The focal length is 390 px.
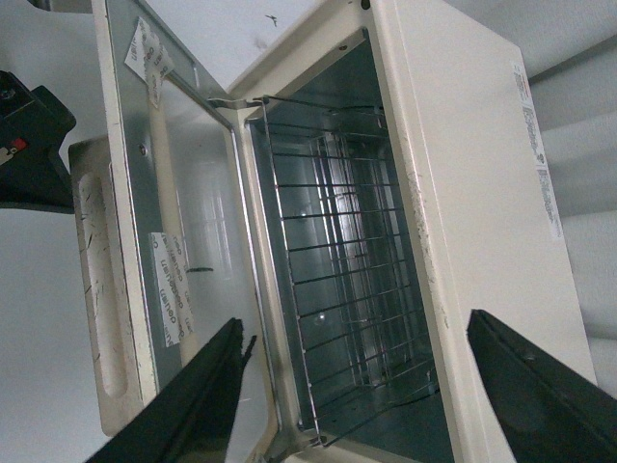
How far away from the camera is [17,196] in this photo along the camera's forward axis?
0.582ft

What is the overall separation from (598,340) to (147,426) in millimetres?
363

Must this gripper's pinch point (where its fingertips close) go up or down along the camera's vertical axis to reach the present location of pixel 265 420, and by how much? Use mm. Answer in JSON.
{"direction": "down", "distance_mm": 119}

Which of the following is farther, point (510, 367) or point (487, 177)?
point (487, 177)

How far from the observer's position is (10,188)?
16.7cm

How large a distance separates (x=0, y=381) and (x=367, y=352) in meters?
0.29

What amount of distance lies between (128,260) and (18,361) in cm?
16.3

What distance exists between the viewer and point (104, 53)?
15.8 centimetres

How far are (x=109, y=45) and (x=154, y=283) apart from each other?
3.95 inches

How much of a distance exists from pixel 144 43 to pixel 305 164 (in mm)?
207

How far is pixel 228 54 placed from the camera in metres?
0.39

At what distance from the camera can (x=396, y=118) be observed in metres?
0.20

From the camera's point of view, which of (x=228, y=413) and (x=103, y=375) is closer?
(x=228, y=413)

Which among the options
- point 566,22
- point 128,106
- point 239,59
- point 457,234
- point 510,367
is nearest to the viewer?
point 510,367

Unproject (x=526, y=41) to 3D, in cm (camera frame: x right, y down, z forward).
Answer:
(18.5, -16.5, 32.3)

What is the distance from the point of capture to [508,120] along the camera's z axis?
0.28m

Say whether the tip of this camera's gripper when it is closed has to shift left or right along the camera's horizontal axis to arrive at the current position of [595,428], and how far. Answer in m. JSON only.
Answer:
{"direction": "right", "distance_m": 0.038}

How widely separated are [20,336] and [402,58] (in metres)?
0.29

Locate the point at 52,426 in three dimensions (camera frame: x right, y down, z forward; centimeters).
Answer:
(-17.0, 12.6, 25.2)

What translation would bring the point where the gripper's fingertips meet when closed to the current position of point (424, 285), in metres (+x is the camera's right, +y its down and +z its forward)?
(0.050, 0.002, 0.093)

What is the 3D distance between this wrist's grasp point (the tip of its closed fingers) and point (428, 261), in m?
0.10

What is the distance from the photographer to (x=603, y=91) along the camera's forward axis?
306mm

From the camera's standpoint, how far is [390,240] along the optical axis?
0.42m

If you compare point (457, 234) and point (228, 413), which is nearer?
point (228, 413)

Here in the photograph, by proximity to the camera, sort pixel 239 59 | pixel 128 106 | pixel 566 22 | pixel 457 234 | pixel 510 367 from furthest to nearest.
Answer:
pixel 239 59 → pixel 566 22 → pixel 457 234 → pixel 128 106 → pixel 510 367

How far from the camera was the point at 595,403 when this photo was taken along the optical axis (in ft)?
0.22

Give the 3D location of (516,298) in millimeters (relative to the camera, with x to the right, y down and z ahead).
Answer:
(130, 39, 239)
